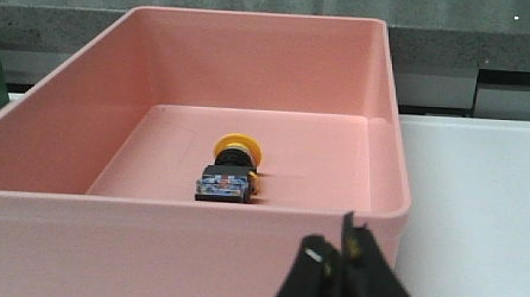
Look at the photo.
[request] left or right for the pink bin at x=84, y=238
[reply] Left.
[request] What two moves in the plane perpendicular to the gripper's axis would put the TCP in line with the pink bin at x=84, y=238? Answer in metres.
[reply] Left 0.123m; down 0.085m.
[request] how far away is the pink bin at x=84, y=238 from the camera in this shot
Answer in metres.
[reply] 0.288m.
